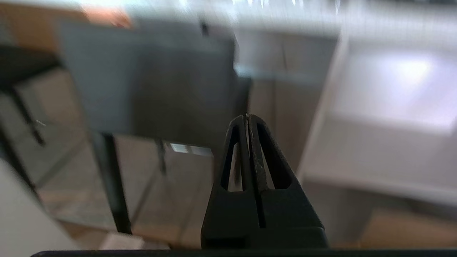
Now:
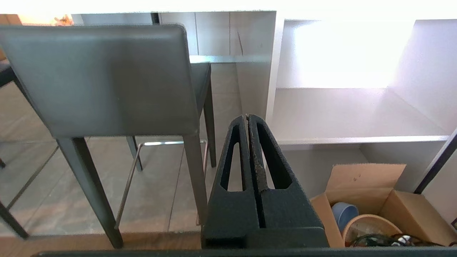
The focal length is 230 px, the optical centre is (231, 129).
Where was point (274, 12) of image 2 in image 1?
[337, 36]
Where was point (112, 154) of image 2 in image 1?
[140, 152]
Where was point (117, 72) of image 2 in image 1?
[159, 77]
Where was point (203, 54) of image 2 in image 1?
[244, 68]
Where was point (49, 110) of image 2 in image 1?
[88, 104]
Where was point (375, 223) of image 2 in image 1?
out of view
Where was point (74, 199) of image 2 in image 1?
[96, 190]
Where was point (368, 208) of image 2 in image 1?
out of view
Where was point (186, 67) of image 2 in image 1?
[230, 83]
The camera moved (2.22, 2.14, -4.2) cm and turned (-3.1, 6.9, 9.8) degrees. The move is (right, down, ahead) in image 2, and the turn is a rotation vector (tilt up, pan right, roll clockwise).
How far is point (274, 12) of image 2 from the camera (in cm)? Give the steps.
Match in image 1: (337, 36)
Lens distortion: small
With the camera's turn undone = (337, 36) rotated by (3.1, -6.9, -9.8) degrees = (290, 11)
Parallax in x = 290 - 274 = 16 px
Pixels from centre = 290 - 231 = 59 px
Depth = (focal length * move right - pixels from centre * move ahead) / parallax = (230 * 2.22 - 59 * (-4.2)) / 16 = (510.6 - (-247.8)) / 16 = 758.4 / 16 = 47.4 cm
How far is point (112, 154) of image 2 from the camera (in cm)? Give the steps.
Match in image 1: (140, 152)
Lens distortion: small
With the camera's turn undone = (140, 152) rotated by (3.1, -6.9, -9.8) degrees = (112, 159)
Parallax in y = 159 - 154 = 5 px, too small to triangulate
Depth by eye: about 130.6 cm
